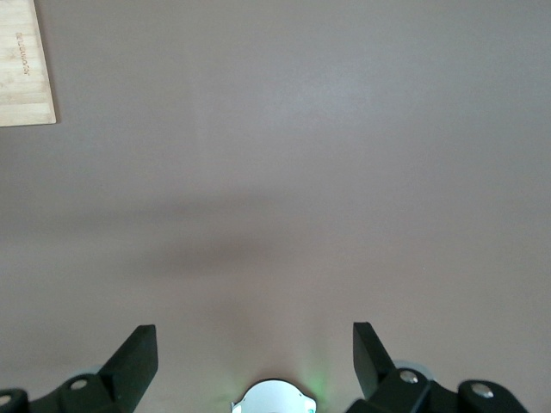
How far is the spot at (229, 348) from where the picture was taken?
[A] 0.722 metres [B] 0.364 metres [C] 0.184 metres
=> A
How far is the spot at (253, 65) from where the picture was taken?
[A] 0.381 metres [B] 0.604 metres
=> B
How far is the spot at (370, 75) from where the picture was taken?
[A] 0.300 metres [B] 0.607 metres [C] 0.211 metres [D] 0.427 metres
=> B
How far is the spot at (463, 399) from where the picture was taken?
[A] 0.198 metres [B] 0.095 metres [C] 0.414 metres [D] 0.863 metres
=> B
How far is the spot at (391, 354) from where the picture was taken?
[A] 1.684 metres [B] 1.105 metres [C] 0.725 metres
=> C
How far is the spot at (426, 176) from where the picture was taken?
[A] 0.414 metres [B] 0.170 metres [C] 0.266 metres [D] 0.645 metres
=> D
